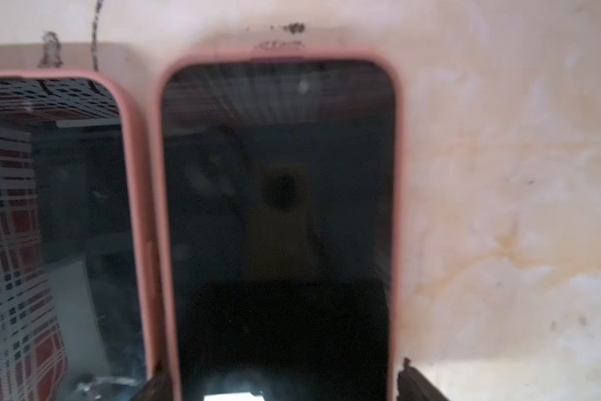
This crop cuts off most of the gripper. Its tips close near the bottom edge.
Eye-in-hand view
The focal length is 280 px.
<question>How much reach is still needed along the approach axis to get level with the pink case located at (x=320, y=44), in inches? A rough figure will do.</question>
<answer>2 inches.</answer>
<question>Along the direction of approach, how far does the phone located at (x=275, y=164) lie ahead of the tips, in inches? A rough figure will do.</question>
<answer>1 inch.</answer>
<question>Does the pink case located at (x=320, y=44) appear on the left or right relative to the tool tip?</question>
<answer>Right.</answer>
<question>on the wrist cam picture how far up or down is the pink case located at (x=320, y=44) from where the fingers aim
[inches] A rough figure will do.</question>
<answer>Up 4 inches.</answer>
